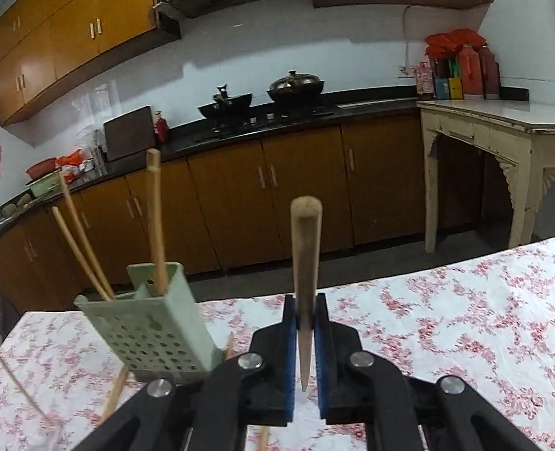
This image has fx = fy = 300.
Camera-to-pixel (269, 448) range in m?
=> around 0.23 meters
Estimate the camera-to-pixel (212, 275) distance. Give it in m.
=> around 1.74 meters
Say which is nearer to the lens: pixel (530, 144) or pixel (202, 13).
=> pixel (530, 144)
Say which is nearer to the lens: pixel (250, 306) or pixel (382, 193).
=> pixel (250, 306)
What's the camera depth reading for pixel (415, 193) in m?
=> around 1.45 meters
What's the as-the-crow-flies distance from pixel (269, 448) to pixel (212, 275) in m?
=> around 1.57 meters
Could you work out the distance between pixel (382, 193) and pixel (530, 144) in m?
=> around 0.95 meters
